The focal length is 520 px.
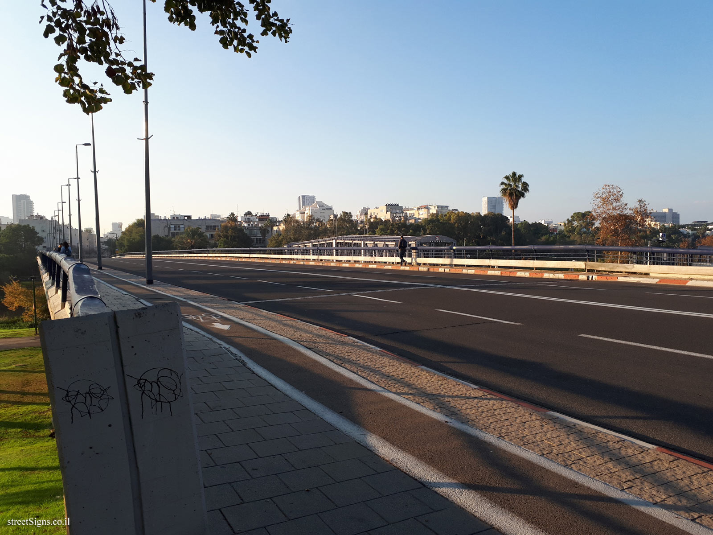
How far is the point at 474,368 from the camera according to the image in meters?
7.60

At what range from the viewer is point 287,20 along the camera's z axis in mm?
6641

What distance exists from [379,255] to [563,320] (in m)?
26.8

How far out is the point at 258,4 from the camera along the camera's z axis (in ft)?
20.7

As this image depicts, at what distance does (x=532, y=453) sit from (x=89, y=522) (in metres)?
3.42

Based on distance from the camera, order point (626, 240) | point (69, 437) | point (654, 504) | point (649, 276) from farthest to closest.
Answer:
point (626, 240) > point (649, 276) > point (654, 504) > point (69, 437)

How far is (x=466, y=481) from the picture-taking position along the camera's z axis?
3982mm

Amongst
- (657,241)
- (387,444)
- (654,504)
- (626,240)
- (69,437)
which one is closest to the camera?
(69,437)

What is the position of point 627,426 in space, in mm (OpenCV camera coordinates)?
(2719, 1600, 5262)

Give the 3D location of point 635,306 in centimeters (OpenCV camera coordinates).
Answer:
(679, 95, 1273)

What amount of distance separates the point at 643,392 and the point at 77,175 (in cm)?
5187

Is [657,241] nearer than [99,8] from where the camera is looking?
No

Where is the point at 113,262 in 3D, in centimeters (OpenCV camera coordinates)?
(-2630, -55, 5669)

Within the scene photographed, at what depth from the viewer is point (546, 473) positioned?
161 inches

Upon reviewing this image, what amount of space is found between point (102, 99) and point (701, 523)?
6.69 metres

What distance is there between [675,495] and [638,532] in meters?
0.70

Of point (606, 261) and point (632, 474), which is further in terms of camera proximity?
point (606, 261)

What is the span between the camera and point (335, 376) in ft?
22.8

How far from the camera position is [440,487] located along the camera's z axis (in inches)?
152

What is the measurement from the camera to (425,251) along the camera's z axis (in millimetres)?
33188

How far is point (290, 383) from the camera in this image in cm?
664

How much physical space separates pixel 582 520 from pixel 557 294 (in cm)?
1300

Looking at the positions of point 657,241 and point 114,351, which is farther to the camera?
point 657,241
